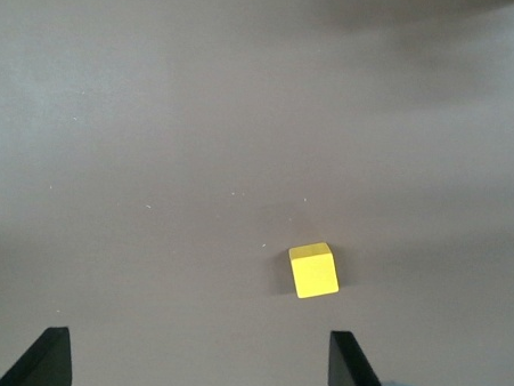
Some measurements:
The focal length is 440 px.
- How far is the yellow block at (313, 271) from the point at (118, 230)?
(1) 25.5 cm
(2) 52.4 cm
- (1) 25.5 cm
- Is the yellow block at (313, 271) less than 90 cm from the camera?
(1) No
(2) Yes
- (2) Yes
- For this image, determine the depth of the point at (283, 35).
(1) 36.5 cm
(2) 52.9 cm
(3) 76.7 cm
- (2) 52.9 cm
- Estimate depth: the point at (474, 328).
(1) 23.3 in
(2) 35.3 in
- (1) 23.3 in
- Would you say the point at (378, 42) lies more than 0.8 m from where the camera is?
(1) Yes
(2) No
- (2) No
